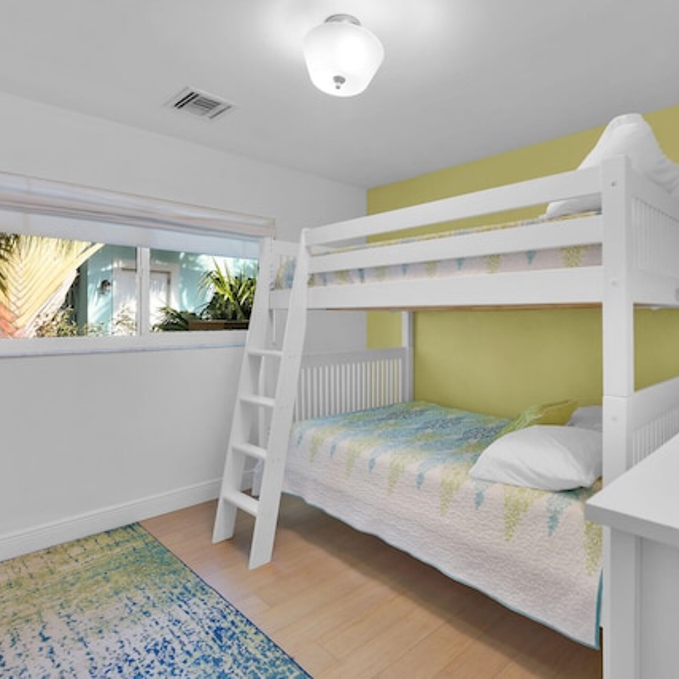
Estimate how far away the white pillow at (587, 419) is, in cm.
232.9
